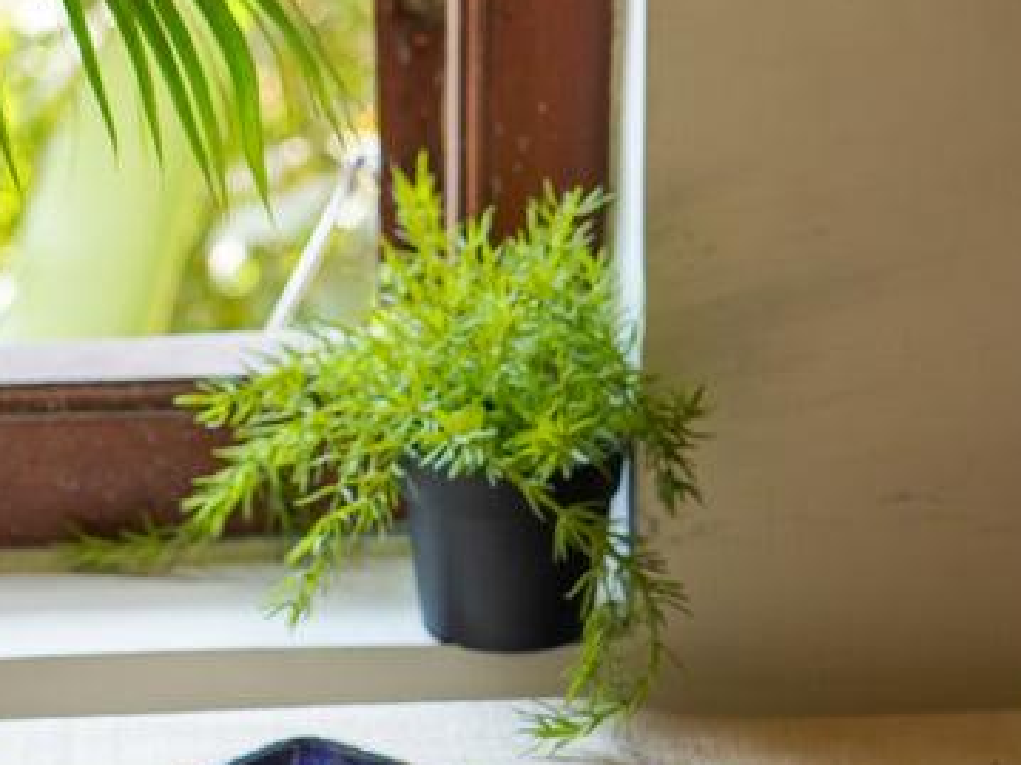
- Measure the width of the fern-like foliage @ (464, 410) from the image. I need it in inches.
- Roughly 7.6 in.
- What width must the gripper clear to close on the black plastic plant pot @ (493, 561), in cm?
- Roughly 8.5 cm.
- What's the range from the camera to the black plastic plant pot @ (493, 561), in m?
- Roughly 1.567 m.
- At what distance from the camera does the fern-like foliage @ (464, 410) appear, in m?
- Roughly 1.520 m.
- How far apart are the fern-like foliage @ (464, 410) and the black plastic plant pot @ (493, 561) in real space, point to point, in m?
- Roughly 0.072 m.
